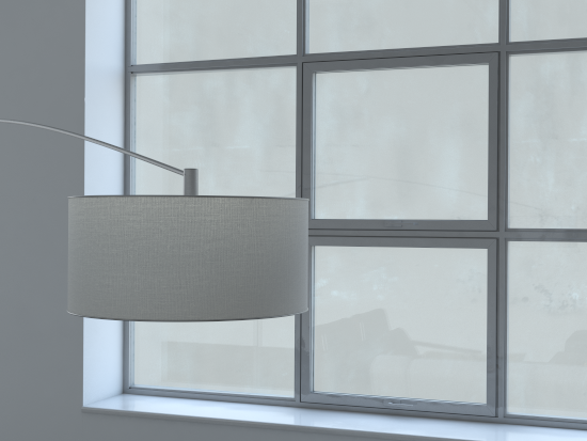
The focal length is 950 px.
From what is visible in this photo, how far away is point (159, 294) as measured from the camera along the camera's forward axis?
1524 mm

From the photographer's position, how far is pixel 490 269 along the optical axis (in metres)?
3.90

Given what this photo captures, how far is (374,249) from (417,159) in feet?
6.75

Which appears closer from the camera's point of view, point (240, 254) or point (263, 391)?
point (240, 254)

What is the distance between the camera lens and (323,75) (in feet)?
58.8

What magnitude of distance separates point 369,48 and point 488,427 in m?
15.5

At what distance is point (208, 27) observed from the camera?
1712cm

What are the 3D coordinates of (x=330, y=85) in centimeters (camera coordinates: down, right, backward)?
(-254, 70, -1784)

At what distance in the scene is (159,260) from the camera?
5.00 ft

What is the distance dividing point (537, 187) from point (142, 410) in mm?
16496

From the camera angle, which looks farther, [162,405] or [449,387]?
[449,387]

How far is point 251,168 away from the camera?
1716 centimetres

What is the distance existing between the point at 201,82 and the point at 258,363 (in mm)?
4942

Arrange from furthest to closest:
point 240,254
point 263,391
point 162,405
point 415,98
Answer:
point 415,98 > point 263,391 > point 162,405 > point 240,254

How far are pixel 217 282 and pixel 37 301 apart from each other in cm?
303

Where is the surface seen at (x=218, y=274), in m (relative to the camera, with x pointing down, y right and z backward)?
(0.09, -0.12, -1.53)

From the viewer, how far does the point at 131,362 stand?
1107cm

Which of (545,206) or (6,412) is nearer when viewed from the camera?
(6,412)

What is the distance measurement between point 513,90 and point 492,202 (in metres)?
16.2

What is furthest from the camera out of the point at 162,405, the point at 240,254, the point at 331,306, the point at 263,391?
the point at 331,306

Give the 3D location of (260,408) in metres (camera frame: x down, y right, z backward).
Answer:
(0.83, -0.14, -4.21)

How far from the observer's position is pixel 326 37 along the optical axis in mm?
18277

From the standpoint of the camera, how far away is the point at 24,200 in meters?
4.40
